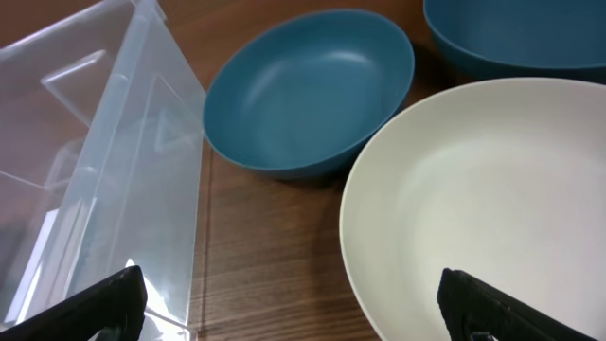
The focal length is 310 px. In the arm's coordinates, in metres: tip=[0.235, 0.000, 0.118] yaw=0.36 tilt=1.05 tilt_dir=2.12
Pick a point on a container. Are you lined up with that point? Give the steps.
Container: pixel (80, 216)
Going straight down, the gripper lands at: (361, 331)
Gap right in the image: about -0.119 m
Gap up in the image: about 0.042 m
Image right, in the arm's axes = (cos(yaw), sin(yaw)) = (cos(0.36), sin(0.36)) = (0.936, 0.352)
Image up, in the arm's axes = (-sin(yaw), cos(yaw)) = (-0.352, 0.936)
Move = gap right * image right + gap up * image up = -0.119 * (0.936, 0.352) + 0.042 * (-0.352, 0.936) = (-0.126, -0.003) m
Target = tip + move = (0.235, 0.000) + (-0.126, -0.003) = (0.109, -0.003) m
Length of the move = sqrt((-0.126)^2 + (-0.003)^2) = 0.126 m
Lined up (within 0.02 m)? 0.126 >= 0.02, so no
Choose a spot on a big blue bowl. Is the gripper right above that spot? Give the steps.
Big blue bowl: pixel (310, 88)
Going straight down, the gripper lands at: (361, 331)
Gap right in the image: about -0.033 m
Gap up in the image: about 0.237 m
Image right, in the arm's axes = (cos(yaw), sin(yaw)) = (cos(0.36), sin(0.36)) = (0.936, 0.352)
Image up, in the arm's axes = (-sin(yaw), cos(yaw)) = (-0.352, 0.936)
Move = gap right * image right + gap up * image up = -0.033 * (0.936, 0.352) + 0.237 * (-0.352, 0.936) = (-0.114, 0.210) m
Target = tip + move = (0.235, 0.000) + (-0.114, 0.210) = (0.121, 0.210) m
Length of the move = sqrt((-0.114)^2 + 0.210^2) = 0.239 m
Lined up (within 0.02 m)? 0.239 >= 0.02, so no
